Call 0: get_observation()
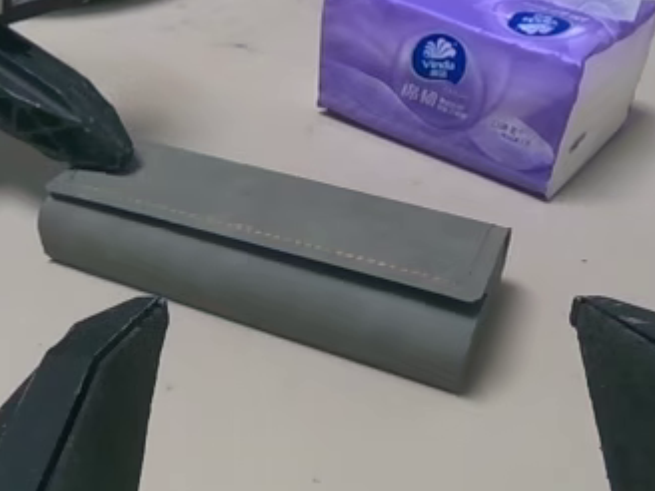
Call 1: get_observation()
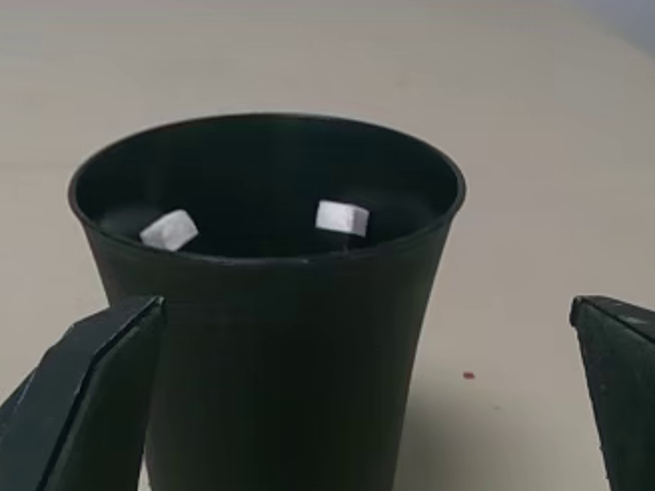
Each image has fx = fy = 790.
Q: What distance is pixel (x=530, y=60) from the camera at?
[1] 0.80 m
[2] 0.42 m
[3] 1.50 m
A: 1
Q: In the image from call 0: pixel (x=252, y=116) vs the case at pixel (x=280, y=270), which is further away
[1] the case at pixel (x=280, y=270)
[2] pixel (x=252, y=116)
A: 2
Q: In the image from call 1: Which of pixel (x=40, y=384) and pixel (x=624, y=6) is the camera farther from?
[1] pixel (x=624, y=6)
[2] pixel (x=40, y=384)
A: 1
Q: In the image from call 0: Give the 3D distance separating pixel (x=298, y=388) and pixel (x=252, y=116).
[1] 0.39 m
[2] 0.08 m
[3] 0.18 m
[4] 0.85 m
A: 3
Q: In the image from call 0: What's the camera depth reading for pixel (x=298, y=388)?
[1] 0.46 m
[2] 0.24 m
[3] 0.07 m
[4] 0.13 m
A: 2
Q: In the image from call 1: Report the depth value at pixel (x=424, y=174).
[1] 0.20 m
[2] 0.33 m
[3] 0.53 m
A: 1
